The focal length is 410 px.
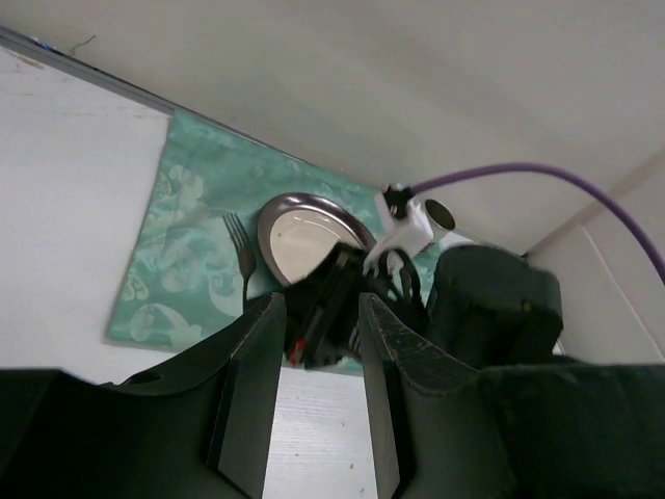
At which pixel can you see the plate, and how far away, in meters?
[302,232], 0.628 meters

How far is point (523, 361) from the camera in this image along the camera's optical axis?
0.223 m

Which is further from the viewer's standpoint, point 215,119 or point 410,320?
point 215,119

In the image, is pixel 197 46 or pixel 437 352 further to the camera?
pixel 197 46

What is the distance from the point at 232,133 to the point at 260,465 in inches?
25.18

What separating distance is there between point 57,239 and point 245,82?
0.370 metres

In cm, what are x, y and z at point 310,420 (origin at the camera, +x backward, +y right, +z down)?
(-46.9, -2.9, 19.1)

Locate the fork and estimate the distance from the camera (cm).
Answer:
(241,244), 55.4 cm

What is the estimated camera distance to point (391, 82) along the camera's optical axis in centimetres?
66.8

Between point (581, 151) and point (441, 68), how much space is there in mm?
377

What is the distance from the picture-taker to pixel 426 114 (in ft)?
2.366

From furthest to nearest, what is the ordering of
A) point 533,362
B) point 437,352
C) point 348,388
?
1. point 348,388
2. point 533,362
3. point 437,352

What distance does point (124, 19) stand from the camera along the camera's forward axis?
561mm

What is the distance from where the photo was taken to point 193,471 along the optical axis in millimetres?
64

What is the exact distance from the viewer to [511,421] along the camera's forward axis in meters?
0.032

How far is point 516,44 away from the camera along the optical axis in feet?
2.089

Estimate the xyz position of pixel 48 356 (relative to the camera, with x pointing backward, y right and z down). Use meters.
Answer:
(-0.366, -0.262, 0.092)

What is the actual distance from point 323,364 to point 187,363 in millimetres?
236

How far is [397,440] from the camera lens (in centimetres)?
6.6
